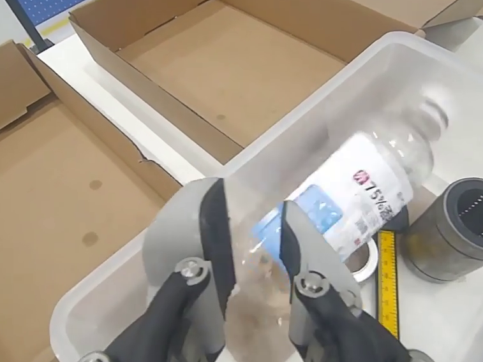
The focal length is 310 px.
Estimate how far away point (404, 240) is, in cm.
23.8
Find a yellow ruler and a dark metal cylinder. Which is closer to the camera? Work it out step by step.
Yellow ruler: at (388, 280), depth ≈ 22.7 cm
Dark metal cylinder: at (466, 237), depth ≈ 17.1 cm
Compare the depths: 17.1 < 22.7
Closer to the camera: dark metal cylinder
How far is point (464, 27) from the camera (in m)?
0.381
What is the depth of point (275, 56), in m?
0.371
